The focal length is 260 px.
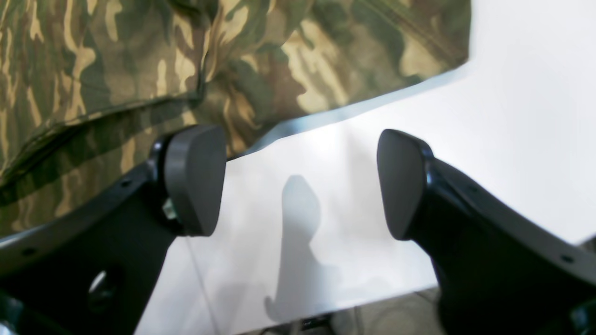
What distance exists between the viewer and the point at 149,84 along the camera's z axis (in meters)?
0.202

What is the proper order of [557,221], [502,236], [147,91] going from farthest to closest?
[147,91]
[557,221]
[502,236]

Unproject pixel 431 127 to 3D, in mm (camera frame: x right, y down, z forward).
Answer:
(86, -26, 165)

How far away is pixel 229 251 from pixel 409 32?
0.646 feet

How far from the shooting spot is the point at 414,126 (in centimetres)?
16.7

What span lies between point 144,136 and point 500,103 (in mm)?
258

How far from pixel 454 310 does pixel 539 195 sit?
0.133m

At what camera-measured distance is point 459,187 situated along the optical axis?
0.065 m

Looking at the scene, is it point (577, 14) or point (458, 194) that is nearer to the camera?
point (458, 194)

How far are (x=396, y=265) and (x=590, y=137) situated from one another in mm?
133

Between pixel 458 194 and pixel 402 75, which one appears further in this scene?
pixel 402 75

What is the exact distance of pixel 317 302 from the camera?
6.98 inches

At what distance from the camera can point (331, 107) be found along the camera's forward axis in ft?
0.567

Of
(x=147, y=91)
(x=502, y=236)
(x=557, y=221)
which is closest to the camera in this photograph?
(x=502, y=236)

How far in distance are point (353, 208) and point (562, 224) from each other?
0.390 feet

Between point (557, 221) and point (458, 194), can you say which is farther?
point (557, 221)

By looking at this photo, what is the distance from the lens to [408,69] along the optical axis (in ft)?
0.531

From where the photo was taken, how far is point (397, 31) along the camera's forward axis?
0.162 meters

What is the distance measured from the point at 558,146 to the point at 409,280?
0.117 meters

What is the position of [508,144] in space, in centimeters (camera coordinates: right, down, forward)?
(12.7, -1.4, 15.3)

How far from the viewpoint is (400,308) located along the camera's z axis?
163 mm

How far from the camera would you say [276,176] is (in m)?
0.189

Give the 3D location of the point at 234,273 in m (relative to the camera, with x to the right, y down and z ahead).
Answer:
(-0.049, 0.081, 0.195)
